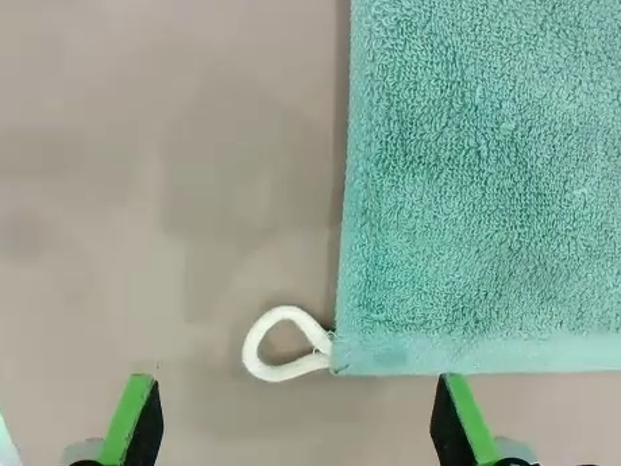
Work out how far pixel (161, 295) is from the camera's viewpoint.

15.8 cm

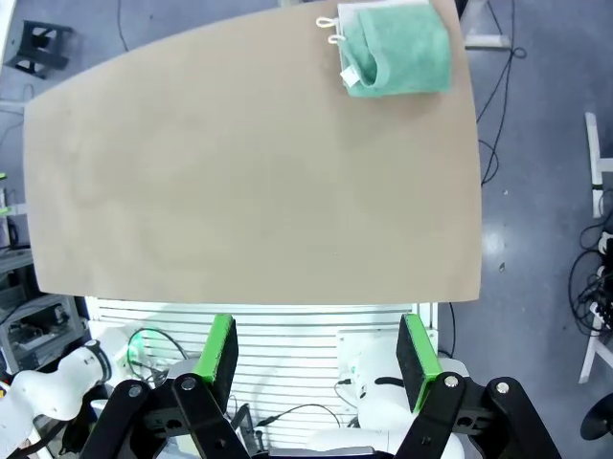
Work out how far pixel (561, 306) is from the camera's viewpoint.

135.6 cm

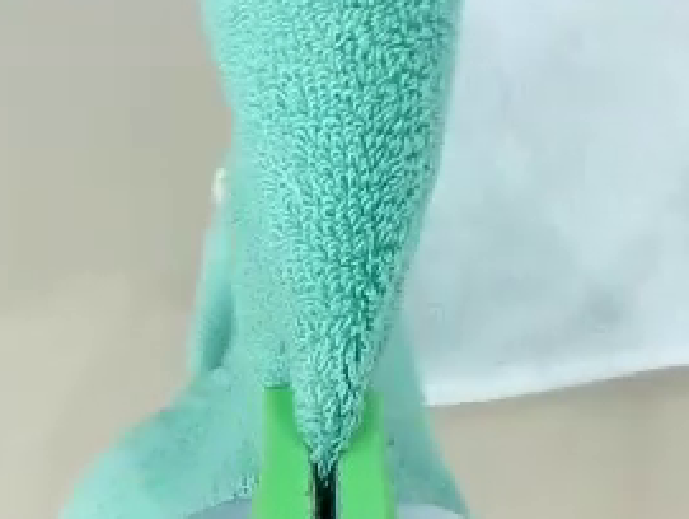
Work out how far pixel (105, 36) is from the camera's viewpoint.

40.0 cm

